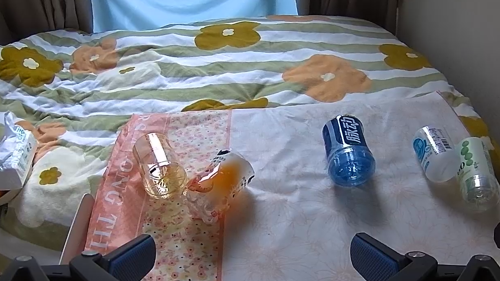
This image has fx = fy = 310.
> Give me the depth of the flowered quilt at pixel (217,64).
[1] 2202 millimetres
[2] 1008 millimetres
2
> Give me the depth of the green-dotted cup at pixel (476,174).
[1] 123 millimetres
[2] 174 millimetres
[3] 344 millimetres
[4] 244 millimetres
3
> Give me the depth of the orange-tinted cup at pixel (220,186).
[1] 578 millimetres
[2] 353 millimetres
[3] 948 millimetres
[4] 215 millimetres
2
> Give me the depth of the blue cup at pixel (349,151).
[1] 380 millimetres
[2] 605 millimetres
1
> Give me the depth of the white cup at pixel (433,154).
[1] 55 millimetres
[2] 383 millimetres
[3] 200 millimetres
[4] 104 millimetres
2
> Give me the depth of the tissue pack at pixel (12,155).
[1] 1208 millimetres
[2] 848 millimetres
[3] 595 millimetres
3
